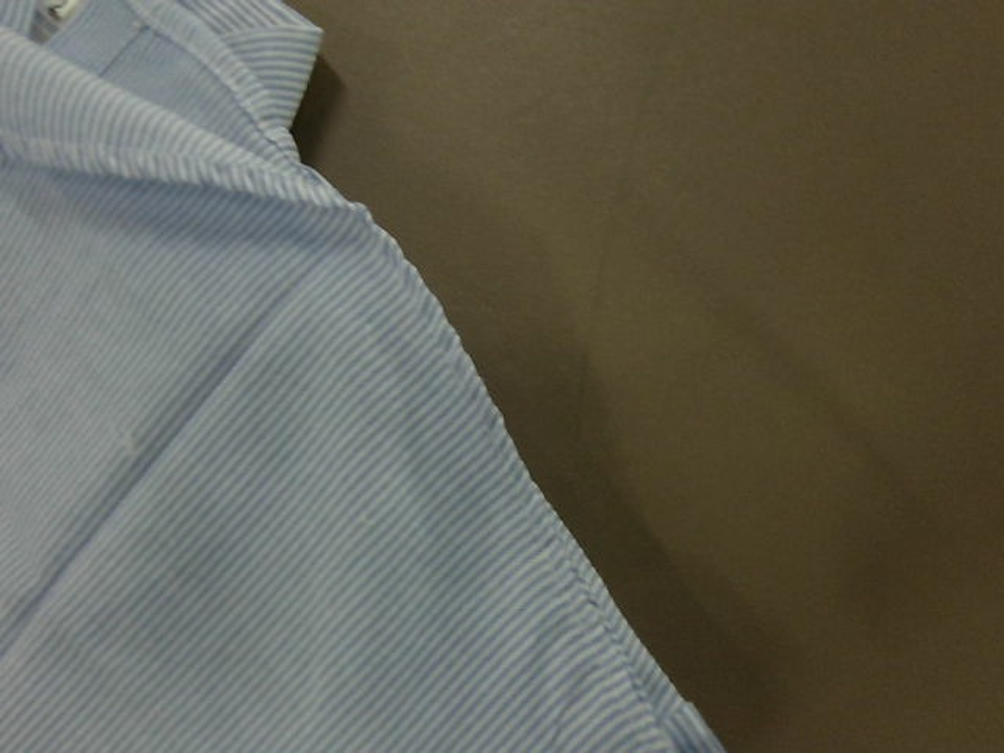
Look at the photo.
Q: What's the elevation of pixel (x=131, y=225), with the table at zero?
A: About 2.0 centimeters
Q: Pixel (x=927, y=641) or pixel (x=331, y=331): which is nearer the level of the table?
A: Pixel (x=927, y=641)
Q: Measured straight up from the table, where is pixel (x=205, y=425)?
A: About 1.9 centimeters
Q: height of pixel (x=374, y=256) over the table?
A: About 1.9 centimeters
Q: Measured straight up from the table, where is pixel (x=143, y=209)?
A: About 2.0 centimeters
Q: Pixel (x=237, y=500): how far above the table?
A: About 1.6 centimeters
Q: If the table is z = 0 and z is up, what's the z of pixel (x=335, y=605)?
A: About 1.6 centimeters
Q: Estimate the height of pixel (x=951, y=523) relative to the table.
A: About 0.0 centimeters
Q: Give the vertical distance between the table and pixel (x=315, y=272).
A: About 2.0 centimeters
